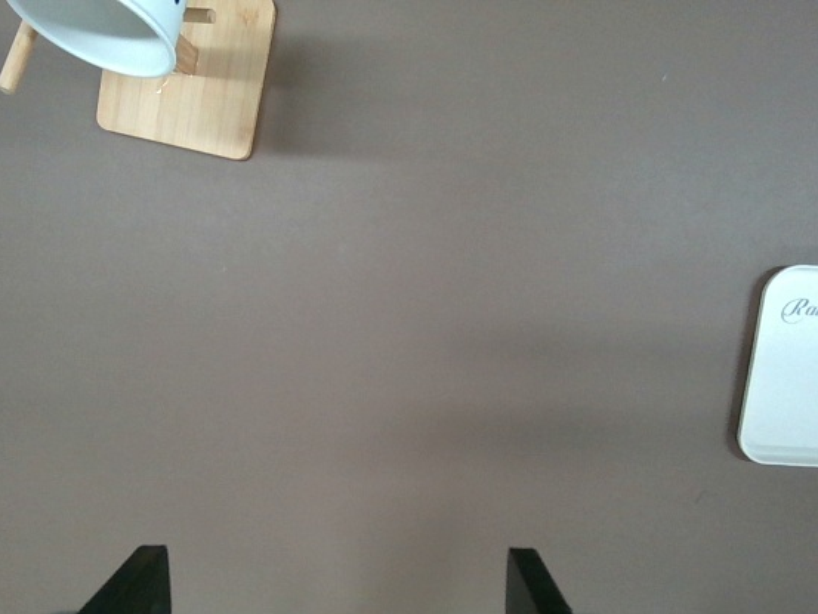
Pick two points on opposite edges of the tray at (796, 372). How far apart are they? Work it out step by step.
Real span ≈ 22.3 cm
Edge pixels: (789, 267), (789, 465)
Apparent span = 465 − 267 = 198 px
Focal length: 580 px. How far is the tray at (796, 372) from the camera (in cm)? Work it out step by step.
Distance = focal length × real span ÷ apparent span = 580 × 22.3 ÷ 198 = 65.3 cm
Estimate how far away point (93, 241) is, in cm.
62.1
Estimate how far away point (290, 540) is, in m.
0.678
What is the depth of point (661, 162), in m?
0.593
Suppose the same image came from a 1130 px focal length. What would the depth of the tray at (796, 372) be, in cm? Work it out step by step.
Distance = focal length × real span ÷ apparent span = 1130 × 22.3 ÷ 198 = 127.3 cm
